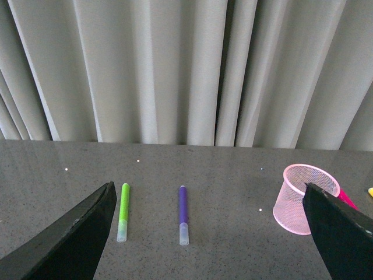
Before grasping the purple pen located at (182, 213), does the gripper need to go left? yes
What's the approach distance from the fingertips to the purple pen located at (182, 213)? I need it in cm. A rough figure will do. 24 cm
